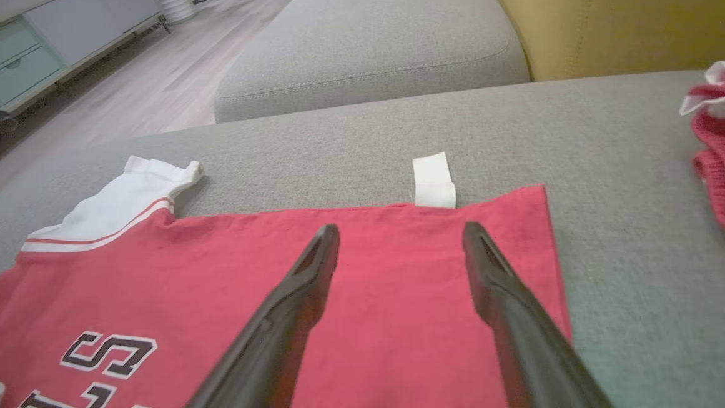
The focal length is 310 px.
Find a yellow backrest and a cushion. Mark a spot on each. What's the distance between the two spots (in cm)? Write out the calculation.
Yellow backrest: at (612, 15), depth ≈ 35.0 cm
Cushion: at (393, 29), depth ≈ 52.3 cm
Gap across the image ≈ 27.0 cm
Depth gap = 52.3 - 35.0 = 17.3 cm
Total distance = √(gap across the image² + depth gap²) = √(27.0² + 17.3²) = 32.1 cm
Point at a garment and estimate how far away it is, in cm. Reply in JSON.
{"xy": [127, 300], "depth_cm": 19.9}
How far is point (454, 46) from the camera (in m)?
0.478
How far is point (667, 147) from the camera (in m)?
0.210
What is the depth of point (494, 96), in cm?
30.6
